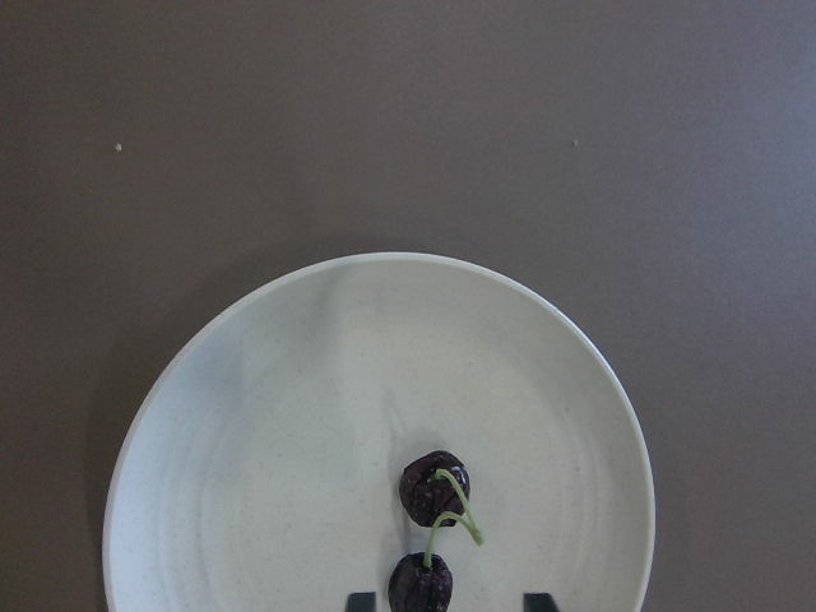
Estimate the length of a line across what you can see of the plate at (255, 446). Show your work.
Actual size ≈ 18.4 cm
Opposite edges: (129, 432), (640, 432)
Apparent size = 640 - 129 = 511 px
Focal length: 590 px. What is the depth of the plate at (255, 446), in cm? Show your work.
Distance from the camera = focal length × actual size / apparent size = 590 × 18.4 / 511 = 21.2 cm
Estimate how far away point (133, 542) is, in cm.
20.1
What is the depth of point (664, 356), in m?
0.263
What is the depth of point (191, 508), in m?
0.216
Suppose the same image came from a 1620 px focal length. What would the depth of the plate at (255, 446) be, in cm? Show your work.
Distance from the camera = focal length × actual size / apparent size = 1620 × 18.4 / 511 = 58.3 cm
